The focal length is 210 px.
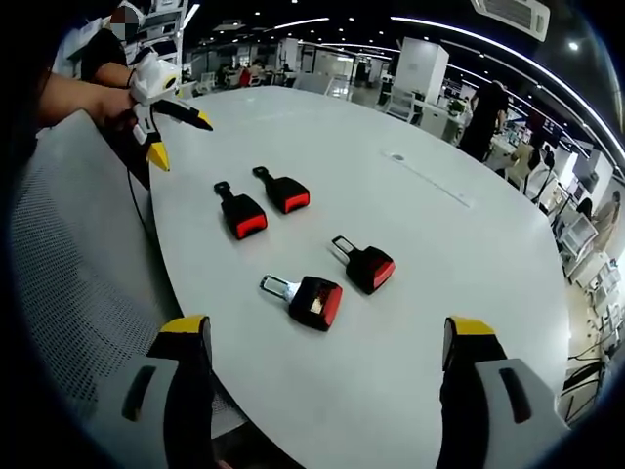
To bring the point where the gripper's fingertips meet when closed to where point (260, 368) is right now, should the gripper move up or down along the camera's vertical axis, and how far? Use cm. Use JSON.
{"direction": "down", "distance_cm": 7.0}

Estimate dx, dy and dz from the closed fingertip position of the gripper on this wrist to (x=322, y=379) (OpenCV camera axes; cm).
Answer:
(0.0, 8.1, 4.2)

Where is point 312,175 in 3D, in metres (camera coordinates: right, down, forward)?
(-0.012, -0.127, 0.433)

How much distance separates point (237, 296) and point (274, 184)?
0.646 ft

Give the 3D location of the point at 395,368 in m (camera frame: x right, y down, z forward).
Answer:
(0.085, 0.147, 0.179)

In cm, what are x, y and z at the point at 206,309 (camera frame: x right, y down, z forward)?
(-12.7, 8.5, 19.9)

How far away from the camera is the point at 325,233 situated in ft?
1.033

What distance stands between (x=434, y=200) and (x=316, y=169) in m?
0.299

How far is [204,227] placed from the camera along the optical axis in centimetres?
28.7

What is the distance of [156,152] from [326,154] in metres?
0.406

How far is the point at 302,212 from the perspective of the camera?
341mm

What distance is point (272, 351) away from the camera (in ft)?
0.597

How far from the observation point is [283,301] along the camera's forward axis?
0.226 metres

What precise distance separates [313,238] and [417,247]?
0.176 meters

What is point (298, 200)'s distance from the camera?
1.074ft

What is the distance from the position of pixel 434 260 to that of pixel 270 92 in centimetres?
131.2

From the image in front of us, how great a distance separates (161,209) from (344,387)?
1.292 ft

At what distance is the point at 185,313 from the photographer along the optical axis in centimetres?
18.9

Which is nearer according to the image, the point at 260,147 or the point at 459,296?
the point at 459,296

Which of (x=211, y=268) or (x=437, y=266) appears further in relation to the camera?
(x=437, y=266)

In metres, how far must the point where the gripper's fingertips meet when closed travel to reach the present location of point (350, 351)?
0.096

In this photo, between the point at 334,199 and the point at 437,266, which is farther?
the point at 334,199

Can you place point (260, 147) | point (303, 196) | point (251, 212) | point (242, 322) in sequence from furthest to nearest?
point (260, 147) → point (303, 196) → point (251, 212) → point (242, 322)

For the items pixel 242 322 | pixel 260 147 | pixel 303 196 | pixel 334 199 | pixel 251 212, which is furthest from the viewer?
pixel 260 147

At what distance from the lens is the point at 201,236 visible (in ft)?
0.894

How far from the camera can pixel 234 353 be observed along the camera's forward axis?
17.2 cm

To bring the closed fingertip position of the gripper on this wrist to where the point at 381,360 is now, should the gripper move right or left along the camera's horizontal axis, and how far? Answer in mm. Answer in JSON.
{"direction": "right", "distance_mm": 64}
